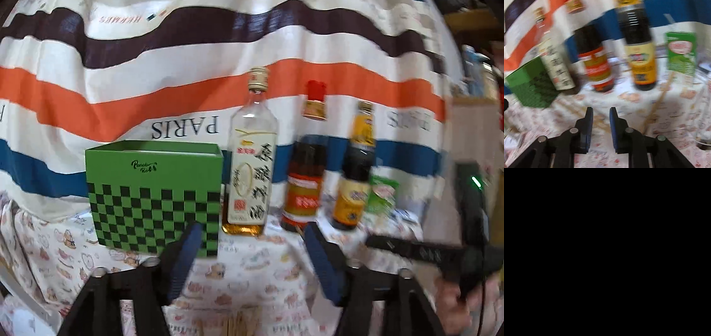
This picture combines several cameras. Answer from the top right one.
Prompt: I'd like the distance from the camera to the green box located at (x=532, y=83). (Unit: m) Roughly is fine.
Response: roughly 0.21 m

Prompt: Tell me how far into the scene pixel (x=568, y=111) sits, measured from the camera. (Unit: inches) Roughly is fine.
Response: roughly 11 in

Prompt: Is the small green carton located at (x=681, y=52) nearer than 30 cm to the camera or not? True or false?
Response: true

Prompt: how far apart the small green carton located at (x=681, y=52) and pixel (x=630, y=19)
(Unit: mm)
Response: roughly 114 mm

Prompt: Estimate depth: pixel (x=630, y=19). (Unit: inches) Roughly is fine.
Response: roughly 6 in

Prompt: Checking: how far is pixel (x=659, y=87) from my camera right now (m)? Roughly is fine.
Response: roughly 0.20 m

